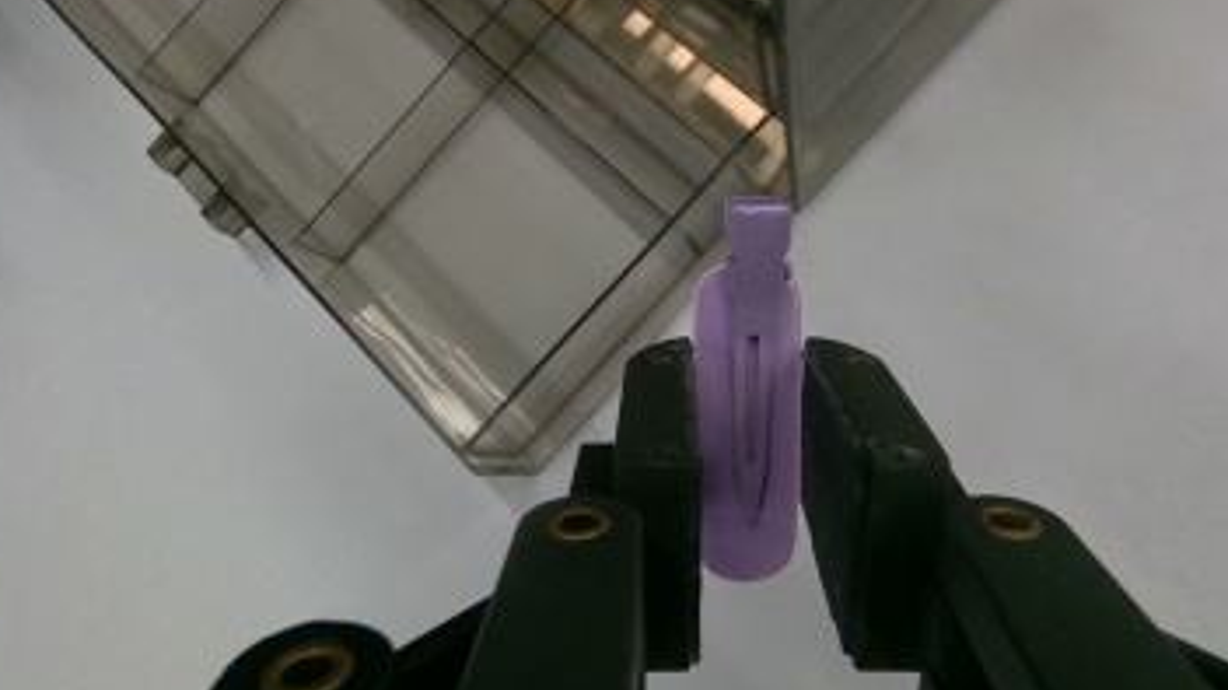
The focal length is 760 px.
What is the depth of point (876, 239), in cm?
17.5
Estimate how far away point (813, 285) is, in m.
0.176
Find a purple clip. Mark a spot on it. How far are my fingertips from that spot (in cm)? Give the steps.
Where the fingertips would meet: at (748, 408), depth ≈ 11.2 cm
Purple clip: at (746, 327), depth ≈ 8.7 cm
Forward = object depth - fingertip depth = 8.7 - 11.2 = -2.5 cm
Right of the fingertips ≈ -0.2 cm
Down from the fingertips ≈ -1.1 cm
Total distance = √(forward² + right² + down²) = √((-2.5)² + (-0.2)² + (-1.1)²) = 2.7 cm
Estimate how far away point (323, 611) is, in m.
0.184
